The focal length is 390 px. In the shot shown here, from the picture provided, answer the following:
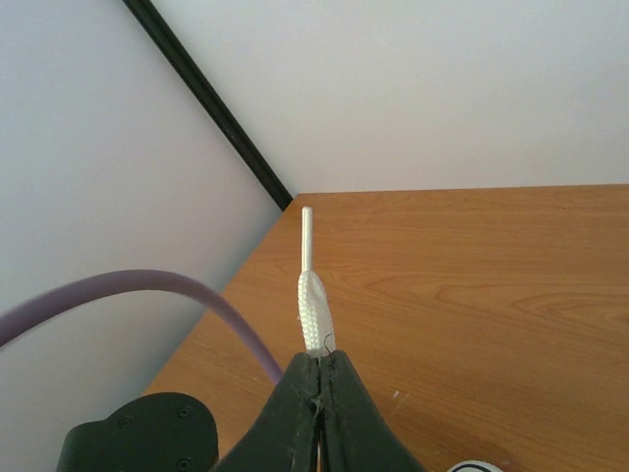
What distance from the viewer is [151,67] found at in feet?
2.26

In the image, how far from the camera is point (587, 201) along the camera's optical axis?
47.7 centimetres

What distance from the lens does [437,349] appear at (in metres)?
0.44

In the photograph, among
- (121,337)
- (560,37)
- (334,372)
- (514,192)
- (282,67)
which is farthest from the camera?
(121,337)

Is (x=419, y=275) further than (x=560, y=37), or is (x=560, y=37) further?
(x=419, y=275)

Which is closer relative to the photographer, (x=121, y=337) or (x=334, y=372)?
(x=334, y=372)

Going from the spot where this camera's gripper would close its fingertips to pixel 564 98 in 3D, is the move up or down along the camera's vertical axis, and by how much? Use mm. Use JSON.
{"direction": "up", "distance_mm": 187}

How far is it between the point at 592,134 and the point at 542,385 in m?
0.29

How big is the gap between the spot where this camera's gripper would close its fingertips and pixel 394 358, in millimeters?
390

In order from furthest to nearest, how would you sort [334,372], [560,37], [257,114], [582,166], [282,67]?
[257,114] → [282,67] → [582,166] → [560,37] → [334,372]

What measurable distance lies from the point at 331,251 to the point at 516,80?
36.7 centimetres

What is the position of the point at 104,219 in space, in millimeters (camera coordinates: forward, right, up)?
(643, -354, 26)

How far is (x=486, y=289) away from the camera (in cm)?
46.2

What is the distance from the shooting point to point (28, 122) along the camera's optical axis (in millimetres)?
564

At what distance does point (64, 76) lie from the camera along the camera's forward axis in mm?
593

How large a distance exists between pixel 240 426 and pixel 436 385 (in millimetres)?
260

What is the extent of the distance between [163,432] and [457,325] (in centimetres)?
35.7

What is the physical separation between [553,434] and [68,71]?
780mm

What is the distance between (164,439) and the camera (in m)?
0.17

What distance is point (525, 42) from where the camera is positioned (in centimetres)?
40.4

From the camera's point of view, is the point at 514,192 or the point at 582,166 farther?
the point at 514,192

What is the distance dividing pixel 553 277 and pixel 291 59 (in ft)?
1.53

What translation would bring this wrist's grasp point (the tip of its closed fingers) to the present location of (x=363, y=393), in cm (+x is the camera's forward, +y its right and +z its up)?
(-2.8, 0.7, 0.6)

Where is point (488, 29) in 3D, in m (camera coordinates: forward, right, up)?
(0.413, 0.188, 0.222)

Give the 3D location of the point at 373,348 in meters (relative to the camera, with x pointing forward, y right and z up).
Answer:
(0.482, 0.074, -0.142)

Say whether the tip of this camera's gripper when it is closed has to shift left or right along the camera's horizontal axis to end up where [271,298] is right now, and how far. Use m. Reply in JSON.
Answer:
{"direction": "left", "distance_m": 0.075}

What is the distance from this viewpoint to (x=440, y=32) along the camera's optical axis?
44.1 centimetres
